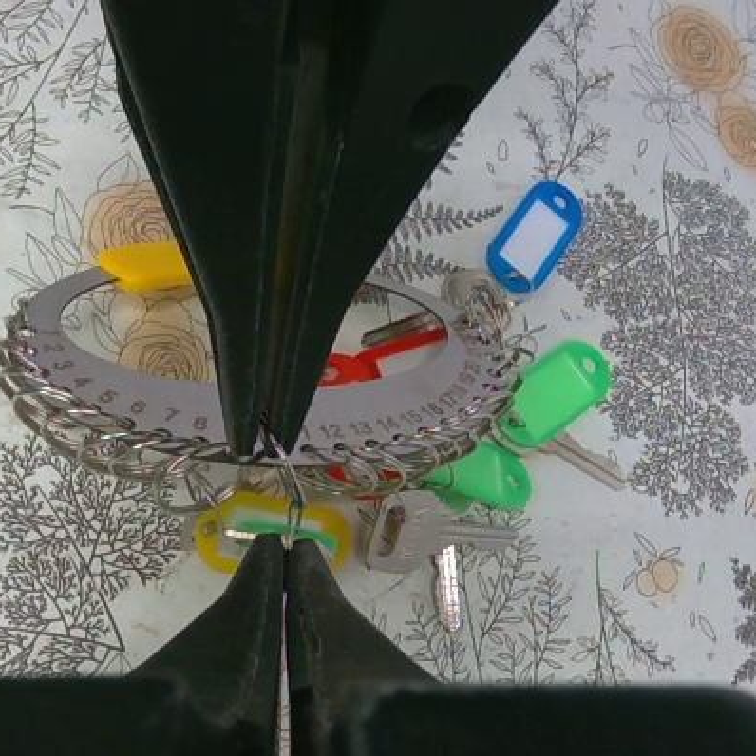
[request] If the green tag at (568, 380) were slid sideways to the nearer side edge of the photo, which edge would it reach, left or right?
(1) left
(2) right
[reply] (2) right
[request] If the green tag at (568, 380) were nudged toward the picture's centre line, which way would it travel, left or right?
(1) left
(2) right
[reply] (1) left
